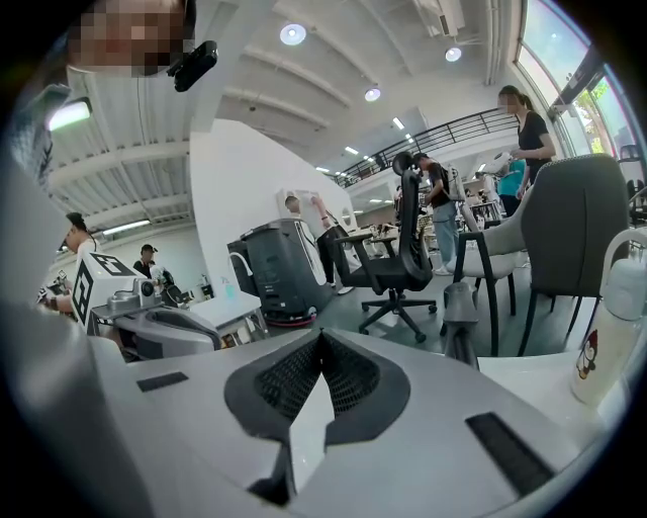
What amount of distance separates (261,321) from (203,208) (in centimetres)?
122.6

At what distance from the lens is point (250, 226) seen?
2231 mm

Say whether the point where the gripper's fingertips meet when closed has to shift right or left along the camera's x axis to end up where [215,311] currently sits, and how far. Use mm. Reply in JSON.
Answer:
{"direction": "left", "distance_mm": 701}

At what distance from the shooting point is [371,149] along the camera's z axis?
5.68m

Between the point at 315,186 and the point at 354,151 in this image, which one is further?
the point at 354,151

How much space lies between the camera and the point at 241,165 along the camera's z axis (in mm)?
2248

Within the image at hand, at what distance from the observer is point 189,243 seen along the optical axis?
328.5 centimetres

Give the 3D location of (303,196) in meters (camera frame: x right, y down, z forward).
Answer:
(-0.407, -1.213, 3.010)

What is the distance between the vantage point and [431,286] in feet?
4.55

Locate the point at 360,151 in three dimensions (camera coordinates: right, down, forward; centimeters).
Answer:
(162.0, -460.7, 588.1)

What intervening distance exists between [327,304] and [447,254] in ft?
4.80

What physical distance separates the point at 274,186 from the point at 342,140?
487.9 cm

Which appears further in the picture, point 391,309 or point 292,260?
point 292,260

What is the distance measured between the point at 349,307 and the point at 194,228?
4480 mm

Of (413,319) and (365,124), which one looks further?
(365,124)

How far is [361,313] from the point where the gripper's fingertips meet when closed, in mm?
1356

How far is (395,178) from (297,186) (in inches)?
141.92

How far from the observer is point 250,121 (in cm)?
415.5

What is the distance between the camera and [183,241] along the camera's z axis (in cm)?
319.4

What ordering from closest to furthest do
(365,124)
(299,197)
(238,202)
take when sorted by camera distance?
(238,202) < (299,197) < (365,124)

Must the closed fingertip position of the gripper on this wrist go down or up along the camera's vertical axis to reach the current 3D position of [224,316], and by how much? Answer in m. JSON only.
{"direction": "down", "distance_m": 0.295}

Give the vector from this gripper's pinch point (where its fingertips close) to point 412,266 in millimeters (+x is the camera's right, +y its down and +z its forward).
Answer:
(490, 5, 652)

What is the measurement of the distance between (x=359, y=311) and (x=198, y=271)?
4.05 m

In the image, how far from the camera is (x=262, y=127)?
470.3 centimetres

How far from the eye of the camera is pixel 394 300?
105.2cm

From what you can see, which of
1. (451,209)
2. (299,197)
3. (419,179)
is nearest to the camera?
(419,179)

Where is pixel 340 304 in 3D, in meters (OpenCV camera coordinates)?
(0.182, 0.531, 1.634)
